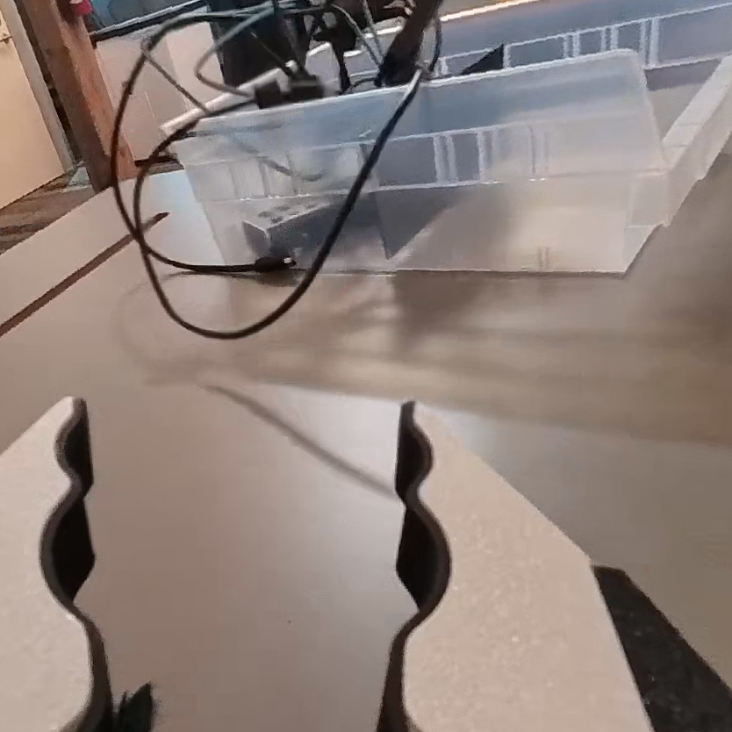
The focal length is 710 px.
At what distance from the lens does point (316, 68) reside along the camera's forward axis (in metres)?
0.554

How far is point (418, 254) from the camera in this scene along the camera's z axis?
43.9cm

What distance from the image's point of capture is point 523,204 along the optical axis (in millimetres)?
393

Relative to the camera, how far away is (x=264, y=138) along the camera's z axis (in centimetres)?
43.6

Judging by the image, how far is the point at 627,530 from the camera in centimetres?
23.4

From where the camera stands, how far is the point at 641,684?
7.7 centimetres

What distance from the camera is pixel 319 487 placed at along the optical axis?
0.914ft
